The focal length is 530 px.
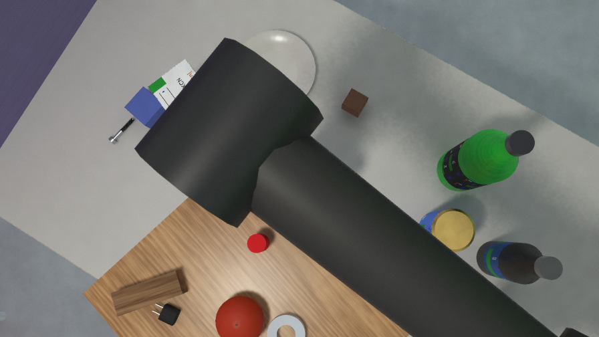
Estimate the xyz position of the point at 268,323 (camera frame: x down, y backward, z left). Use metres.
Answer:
(0.269, -0.921, 0.054)

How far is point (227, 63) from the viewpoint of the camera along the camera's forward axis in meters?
0.355

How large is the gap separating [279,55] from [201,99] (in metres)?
0.640

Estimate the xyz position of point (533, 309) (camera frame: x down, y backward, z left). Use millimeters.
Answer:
(240, -904, -398)

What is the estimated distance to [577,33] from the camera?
5.482 ft

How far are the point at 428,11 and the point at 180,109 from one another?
150.6cm

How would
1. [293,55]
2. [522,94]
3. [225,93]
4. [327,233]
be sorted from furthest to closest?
[522,94]
[293,55]
[327,233]
[225,93]

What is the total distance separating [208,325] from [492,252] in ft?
1.612

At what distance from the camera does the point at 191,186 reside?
342mm

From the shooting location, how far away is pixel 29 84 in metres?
0.955

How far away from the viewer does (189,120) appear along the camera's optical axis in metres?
0.349

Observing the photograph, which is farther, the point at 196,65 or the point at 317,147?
the point at 196,65

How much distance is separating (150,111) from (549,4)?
136.5 centimetres

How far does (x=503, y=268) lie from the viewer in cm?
78.1

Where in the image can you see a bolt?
(120, 132)

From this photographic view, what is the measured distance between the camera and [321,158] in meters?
0.375

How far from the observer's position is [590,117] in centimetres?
164.0

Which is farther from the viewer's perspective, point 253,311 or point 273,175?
point 253,311

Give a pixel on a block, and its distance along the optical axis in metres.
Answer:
(149, 292), 0.899 metres
